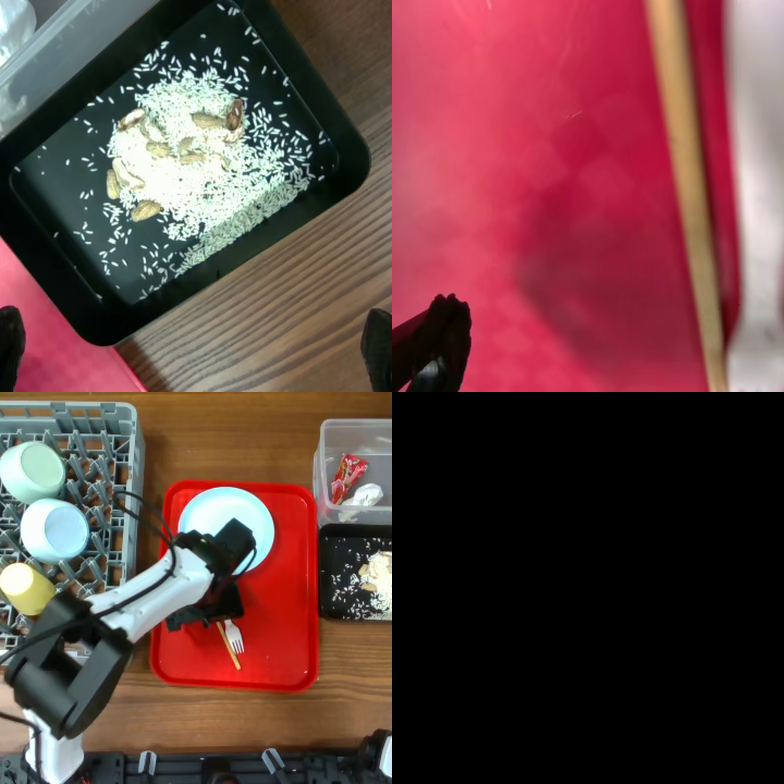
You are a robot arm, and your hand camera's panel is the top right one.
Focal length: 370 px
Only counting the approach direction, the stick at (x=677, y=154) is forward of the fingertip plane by 1.7 centimeters.
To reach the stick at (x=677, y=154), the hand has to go right.
